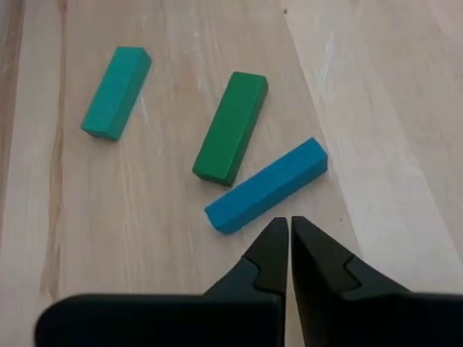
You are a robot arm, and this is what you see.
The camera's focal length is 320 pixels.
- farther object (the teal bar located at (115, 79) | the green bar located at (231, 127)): teal bar
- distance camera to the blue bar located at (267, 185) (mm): 169
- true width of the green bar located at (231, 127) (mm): 26
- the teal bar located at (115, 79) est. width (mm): 28
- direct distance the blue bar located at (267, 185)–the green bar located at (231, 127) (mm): 49
